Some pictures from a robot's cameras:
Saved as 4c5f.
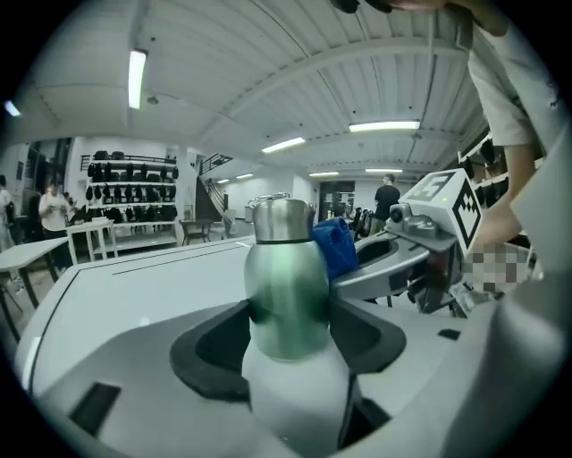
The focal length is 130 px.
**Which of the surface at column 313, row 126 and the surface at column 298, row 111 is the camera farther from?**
surface at column 313, row 126

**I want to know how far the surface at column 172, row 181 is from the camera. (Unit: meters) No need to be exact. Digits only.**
2.3

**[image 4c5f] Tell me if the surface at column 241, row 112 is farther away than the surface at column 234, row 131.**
no

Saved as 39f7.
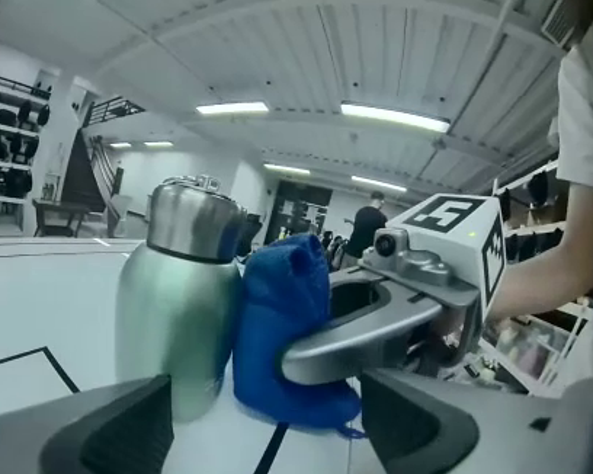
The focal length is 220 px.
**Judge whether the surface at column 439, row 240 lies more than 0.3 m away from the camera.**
no

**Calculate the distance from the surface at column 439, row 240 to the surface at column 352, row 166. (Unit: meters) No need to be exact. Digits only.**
5.1

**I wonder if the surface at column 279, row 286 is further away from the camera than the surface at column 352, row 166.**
no

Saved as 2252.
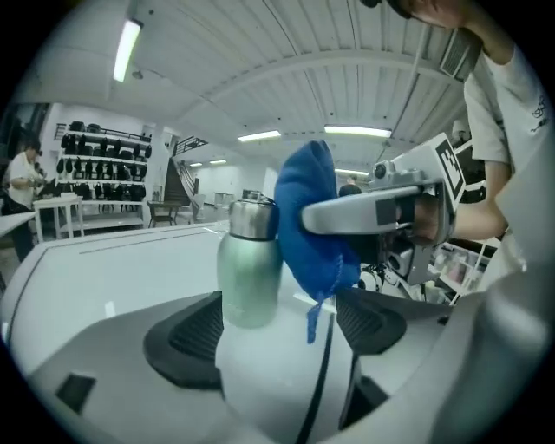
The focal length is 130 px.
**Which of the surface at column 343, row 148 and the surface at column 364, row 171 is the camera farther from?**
surface at column 364, row 171

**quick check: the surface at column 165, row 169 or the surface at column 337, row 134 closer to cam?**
surface at column 337, row 134

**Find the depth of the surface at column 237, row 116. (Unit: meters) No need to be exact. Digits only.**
2.4

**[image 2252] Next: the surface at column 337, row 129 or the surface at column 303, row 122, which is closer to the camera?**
surface at column 337, row 129

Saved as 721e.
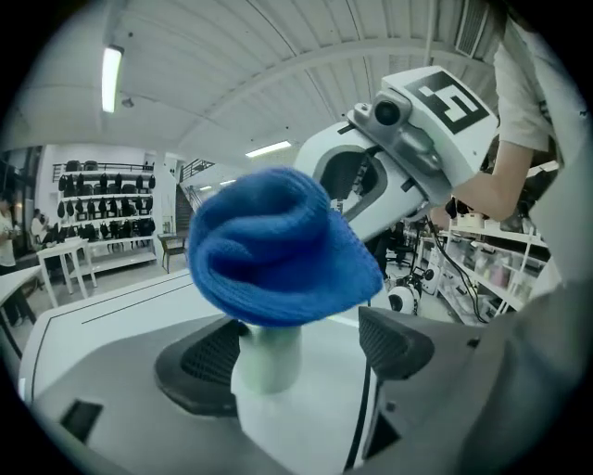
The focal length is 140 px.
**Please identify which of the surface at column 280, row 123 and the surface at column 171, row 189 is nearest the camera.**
surface at column 280, row 123

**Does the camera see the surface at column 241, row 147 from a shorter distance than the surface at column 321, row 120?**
no

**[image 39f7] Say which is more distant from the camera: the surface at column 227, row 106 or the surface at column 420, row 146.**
surface at column 420, row 146

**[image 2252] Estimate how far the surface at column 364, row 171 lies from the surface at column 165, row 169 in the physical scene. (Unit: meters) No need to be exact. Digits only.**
7.4

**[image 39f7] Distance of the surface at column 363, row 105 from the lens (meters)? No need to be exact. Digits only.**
2.3

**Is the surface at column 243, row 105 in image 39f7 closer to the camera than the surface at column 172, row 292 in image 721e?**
no

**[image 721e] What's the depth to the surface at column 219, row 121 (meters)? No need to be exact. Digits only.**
2.0

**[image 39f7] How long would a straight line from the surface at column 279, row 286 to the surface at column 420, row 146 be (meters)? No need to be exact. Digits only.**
4.1

